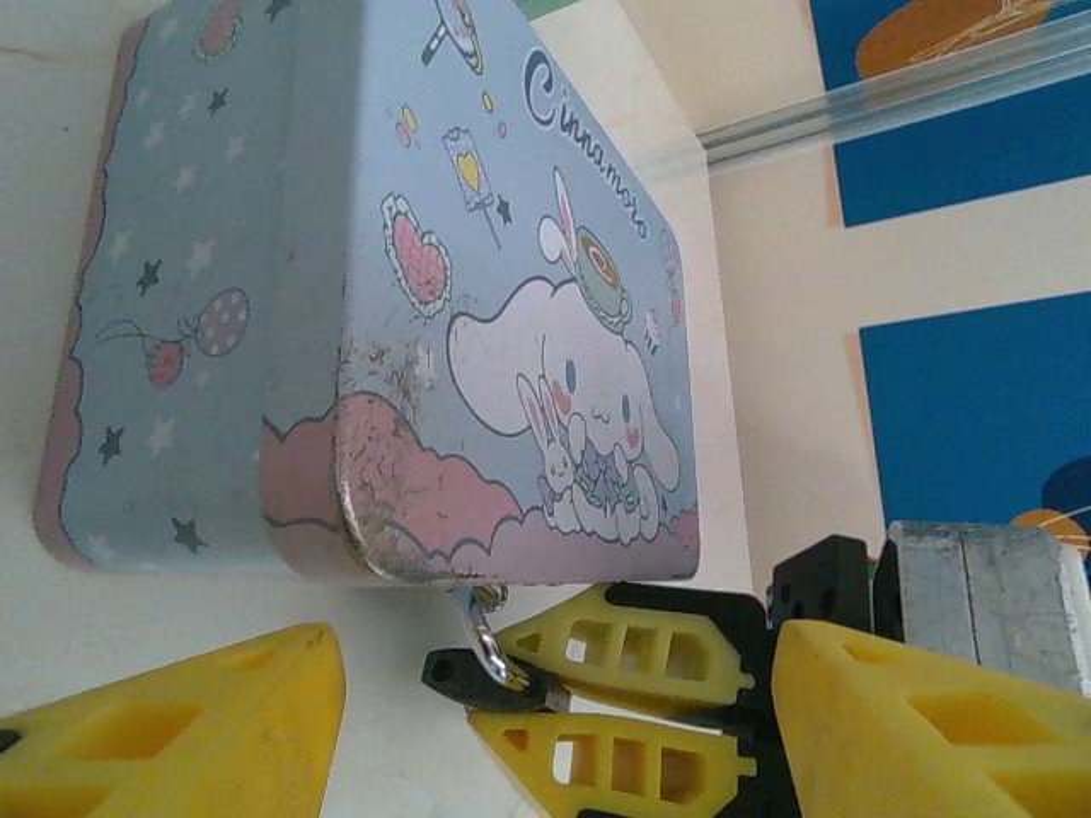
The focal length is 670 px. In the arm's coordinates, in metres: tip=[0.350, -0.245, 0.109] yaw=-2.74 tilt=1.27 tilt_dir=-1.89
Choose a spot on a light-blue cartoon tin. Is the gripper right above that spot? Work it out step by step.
Light-blue cartoon tin: pixel (512, 290)
Where the gripper would land: (140, 658)
Error right in the picture: about 0.011 m
Error up in the picture: about 0.068 m
Picture right, in the arm's axes = (cos(yaw), sin(yaw)) = (cos(-2.74), sin(-2.74)) = (-0.920, -0.391)
Picture up, in the arm's axes = (-sin(yaw), cos(yaw)) = (0.391, -0.920)
Move = error right * picture right + error up * picture up = 0.011 * (-0.920, -0.391) + 0.068 * (0.391, -0.920) = (0.016, -0.067) m
Goal = tip + move = (0.350, -0.245) + (0.016, -0.067) = (0.366, -0.312) m
Length of the move = sqrt(0.016^2 + (-0.067)^2) = 0.069 m
Lined up (within 0.02 m)? 0.069 >= 0.02, so no
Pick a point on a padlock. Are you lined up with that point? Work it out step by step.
Padlock: pixel (483, 633)
Where the gripper would land: (140, 658)
Error right in the picture: about 0.040 m
Error up in the picture: about 0.005 m
Picture right, in the arm's axes = (cos(yaw), sin(yaw)) = (cos(-2.74), sin(-2.74)) = (-0.920, -0.391)
Picture up, in the arm's axes = (-sin(yaw), cos(yaw)) = (0.391, -0.920)
Move = error right * picture right + error up * picture up = 0.040 * (-0.920, -0.391) + 0.005 * (0.391, -0.920) = (-0.035, -0.020) m
Goal = tip + move = (0.350, -0.245) + (-0.035, -0.020) = (0.315, -0.265) m
Length of the move = sqrt((-0.035)^2 + (-0.020)^2) = 0.040 m
Lined up (within 0.02 m)? 0.040 >= 0.02, so no
